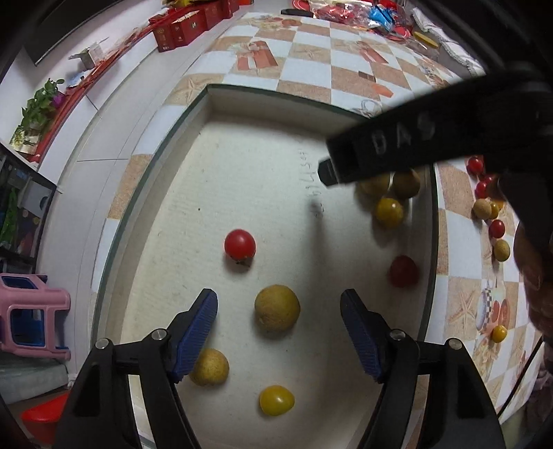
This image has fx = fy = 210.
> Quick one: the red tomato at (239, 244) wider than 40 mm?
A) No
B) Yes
A) No
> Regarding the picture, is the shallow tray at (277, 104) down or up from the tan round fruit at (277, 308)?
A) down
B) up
B) up
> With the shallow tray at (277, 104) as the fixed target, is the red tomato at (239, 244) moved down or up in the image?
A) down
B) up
B) up
